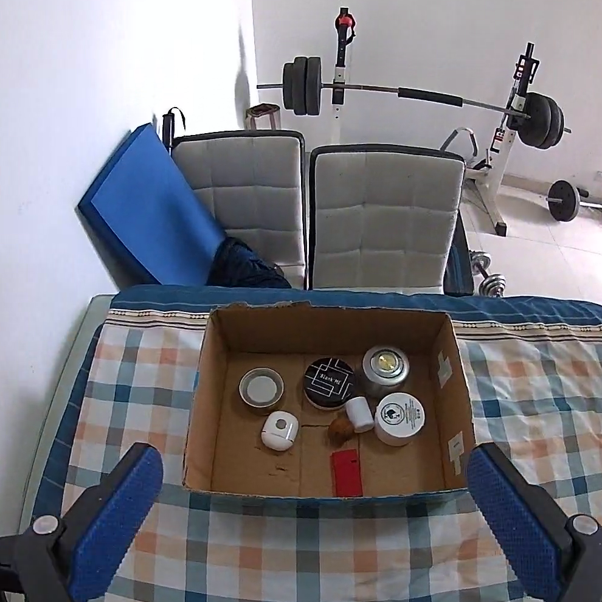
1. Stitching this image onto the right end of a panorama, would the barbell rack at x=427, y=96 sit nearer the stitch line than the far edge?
no
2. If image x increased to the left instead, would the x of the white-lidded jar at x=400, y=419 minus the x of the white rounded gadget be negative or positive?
negative
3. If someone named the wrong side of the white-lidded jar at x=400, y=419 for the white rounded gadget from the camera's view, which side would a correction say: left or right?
left
